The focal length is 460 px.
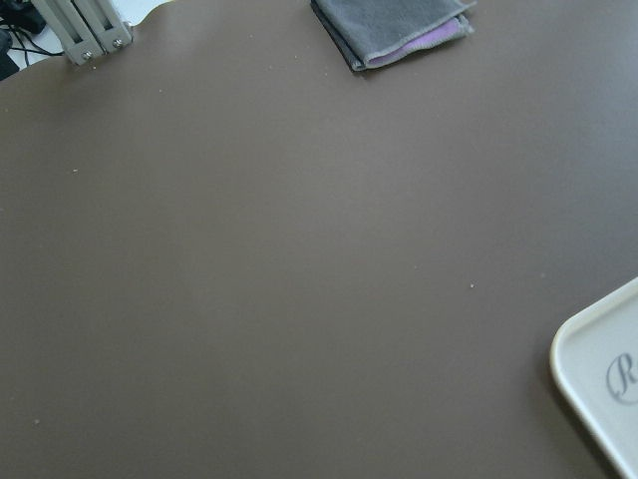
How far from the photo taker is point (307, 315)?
346 mm

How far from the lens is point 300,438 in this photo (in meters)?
0.310

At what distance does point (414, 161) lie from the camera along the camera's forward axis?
39.4 cm

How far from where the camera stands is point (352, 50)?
44.5cm

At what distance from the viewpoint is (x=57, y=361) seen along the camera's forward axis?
35.2cm

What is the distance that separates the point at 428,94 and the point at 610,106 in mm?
155

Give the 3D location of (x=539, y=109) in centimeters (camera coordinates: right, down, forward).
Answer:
(19.2, -11.2, 40.2)

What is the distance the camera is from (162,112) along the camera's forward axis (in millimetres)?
450

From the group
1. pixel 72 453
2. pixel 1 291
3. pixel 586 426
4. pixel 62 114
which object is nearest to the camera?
pixel 586 426

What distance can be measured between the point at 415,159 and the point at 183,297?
0.223m

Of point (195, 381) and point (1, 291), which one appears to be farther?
point (1, 291)

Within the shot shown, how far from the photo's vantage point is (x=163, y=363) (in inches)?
13.47

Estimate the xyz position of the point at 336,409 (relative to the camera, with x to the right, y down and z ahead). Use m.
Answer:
(0.011, 0.117, 0.315)

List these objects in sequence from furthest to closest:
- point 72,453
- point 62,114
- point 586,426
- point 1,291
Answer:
1. point 62,114
2. point 1,291
3. point 72,453
4. point 586,426

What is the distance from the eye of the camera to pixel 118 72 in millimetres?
481

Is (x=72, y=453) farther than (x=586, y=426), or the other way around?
(x=72, y=453)

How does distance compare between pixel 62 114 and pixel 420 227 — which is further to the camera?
pixel 62 114

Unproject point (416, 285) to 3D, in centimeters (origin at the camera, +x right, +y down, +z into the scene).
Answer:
(7.2, 3.6, 34.6)

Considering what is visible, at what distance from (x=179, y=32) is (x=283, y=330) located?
13.86 inches

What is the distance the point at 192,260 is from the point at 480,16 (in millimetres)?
365

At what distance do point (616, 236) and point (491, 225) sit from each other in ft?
0.295

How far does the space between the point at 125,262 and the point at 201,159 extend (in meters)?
0.113

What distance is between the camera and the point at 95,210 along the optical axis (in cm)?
40.9
